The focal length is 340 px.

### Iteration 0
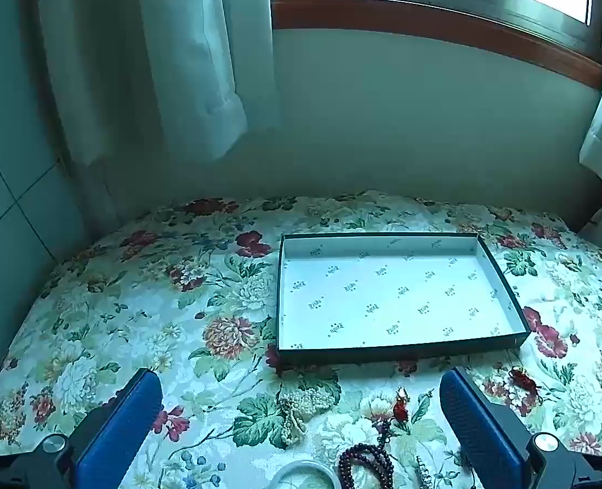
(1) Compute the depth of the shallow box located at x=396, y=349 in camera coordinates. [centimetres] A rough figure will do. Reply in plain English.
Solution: Maybe 36 cm.
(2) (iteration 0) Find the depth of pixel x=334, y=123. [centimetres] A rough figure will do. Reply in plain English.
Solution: That's 66 cm.
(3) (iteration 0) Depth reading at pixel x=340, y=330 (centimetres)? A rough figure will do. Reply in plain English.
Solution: Somewhere near 42 cm.

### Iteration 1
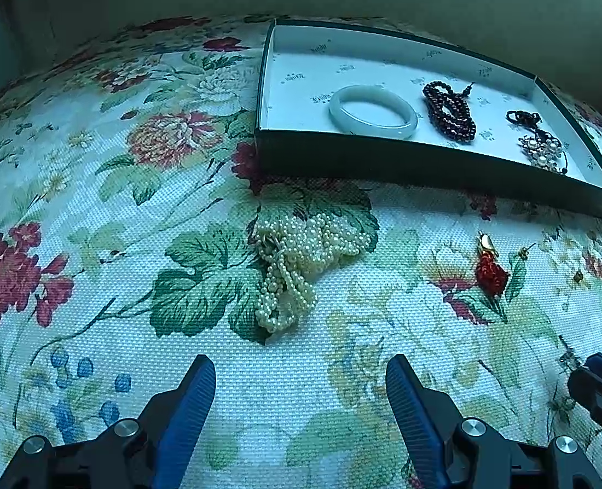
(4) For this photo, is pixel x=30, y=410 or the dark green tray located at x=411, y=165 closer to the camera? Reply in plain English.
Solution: Closer: pixel x=30, y=410

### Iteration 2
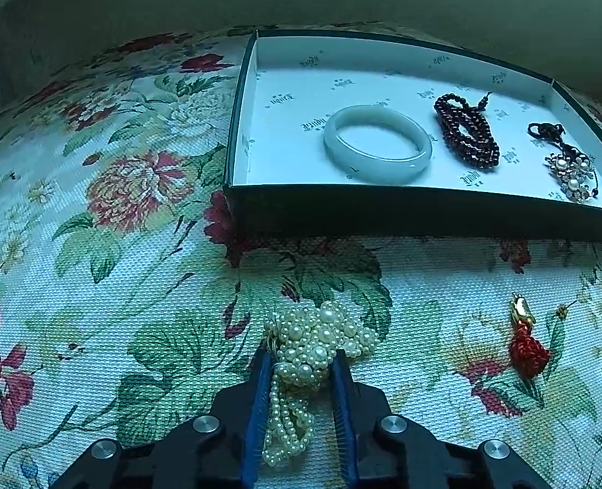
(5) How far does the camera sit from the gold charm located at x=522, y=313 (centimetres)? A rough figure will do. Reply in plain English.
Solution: Estimated at 13 cm.

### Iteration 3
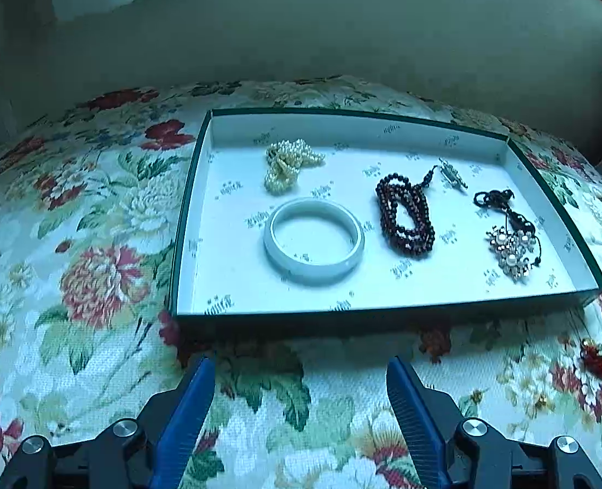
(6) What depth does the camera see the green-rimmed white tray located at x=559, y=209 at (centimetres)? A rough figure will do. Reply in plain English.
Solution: 26 cm, roughly.
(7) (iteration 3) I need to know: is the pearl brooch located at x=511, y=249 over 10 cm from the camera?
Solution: Yes.

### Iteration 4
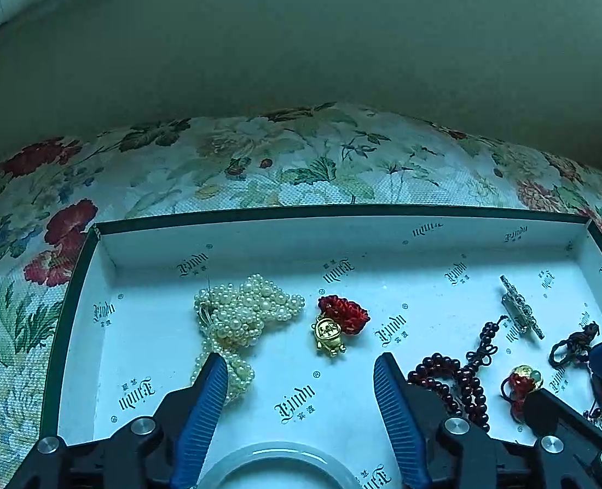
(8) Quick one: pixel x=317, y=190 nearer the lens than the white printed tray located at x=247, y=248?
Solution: No.
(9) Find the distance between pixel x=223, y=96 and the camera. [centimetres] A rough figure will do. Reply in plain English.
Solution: 32 cm, roughly.
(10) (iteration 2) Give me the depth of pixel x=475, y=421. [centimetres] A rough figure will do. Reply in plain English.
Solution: I'd estimate 11 cm.
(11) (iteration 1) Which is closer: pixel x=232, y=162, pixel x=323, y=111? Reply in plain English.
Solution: Should be pixel x=232, y=162.
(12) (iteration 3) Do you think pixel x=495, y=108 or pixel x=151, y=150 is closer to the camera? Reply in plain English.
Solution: Pixel x=151, y=150 sits closer.
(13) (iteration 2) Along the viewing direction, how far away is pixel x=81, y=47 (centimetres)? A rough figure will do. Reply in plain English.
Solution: 41 cm.
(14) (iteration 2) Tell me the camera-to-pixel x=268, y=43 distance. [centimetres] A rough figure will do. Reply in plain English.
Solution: Approximately 26 cm.
